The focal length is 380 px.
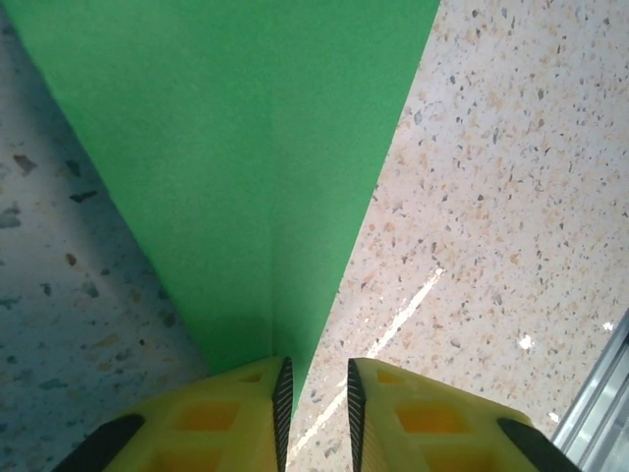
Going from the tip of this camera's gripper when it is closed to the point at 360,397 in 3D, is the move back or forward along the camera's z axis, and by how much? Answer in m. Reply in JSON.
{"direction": "back", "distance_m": 0.017}

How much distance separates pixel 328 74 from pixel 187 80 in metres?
0.034

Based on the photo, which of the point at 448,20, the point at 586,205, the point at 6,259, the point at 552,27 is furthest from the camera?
the point at 586,205

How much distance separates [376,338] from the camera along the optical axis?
0.117 meters

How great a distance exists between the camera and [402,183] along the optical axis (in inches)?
4.36

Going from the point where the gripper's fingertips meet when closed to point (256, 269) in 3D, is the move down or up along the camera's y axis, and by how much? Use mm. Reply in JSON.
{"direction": "up", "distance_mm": 26}

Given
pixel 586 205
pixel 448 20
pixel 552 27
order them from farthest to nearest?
pixel 586 205
pixel 552 27
pixel 448 20

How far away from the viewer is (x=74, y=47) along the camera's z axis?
6.5 cm

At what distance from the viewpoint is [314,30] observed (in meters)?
0.087

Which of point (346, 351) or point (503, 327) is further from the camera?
point (503, 327)

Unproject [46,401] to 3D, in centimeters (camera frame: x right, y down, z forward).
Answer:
(-5.2, 3.2, 7.3)

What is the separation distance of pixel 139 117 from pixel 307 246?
0.047 m

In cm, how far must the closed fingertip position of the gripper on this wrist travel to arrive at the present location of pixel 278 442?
1.8

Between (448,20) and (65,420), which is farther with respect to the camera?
(448,20)

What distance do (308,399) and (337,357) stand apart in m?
0.014

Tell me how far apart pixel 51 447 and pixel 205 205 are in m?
0.057

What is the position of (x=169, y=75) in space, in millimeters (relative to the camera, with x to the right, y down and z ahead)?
(-28, -31, 73)

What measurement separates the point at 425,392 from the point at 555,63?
0.134 m

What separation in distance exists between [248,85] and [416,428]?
0.077 meters

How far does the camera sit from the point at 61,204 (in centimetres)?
6.9

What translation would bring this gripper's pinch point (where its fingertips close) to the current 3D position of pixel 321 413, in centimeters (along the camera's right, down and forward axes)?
(0.1, 1.7, 1.7)

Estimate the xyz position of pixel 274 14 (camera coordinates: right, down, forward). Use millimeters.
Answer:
(-9, -48, 82)

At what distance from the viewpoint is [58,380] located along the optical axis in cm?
7.4

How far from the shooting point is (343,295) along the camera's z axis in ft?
0.350

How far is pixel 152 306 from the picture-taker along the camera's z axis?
0.080m

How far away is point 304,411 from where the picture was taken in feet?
0.350
